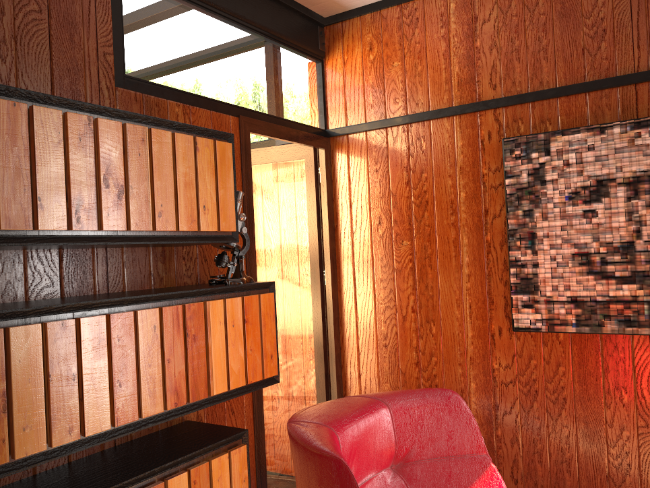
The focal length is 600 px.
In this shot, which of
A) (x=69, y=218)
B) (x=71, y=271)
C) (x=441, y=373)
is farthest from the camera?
(x=441, y=373)

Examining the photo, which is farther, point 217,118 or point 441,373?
point 441,373

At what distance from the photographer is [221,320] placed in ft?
6.59

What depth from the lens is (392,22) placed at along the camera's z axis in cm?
305

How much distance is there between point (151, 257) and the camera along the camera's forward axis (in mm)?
2173

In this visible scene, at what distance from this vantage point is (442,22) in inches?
114

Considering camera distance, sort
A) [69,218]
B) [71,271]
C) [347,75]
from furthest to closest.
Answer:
1. [347,75]
2. [71,271]
3. [69,218]

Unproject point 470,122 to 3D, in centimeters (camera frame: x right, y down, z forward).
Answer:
(69, -58, 283)

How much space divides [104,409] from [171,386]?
0.79 ft

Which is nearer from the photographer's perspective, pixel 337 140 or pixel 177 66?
pixel 177 66

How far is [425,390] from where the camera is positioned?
1.45 metres

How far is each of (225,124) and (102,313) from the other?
1.16 meters

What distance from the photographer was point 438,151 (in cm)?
292

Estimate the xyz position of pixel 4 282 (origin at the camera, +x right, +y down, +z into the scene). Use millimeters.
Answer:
(-923, 110, 1713)

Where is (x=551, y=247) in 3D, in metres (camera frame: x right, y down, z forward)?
(0.98, 0.01, 2.59)

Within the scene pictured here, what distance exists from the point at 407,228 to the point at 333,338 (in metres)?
0.71

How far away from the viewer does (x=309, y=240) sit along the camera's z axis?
10.7ft

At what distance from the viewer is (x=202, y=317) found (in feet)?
6.34

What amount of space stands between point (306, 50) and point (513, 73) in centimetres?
106

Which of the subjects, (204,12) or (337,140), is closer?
(204,12)

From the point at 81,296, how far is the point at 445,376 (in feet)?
5.86

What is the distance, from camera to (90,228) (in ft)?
5.24

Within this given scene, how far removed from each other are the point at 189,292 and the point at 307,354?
1.46m
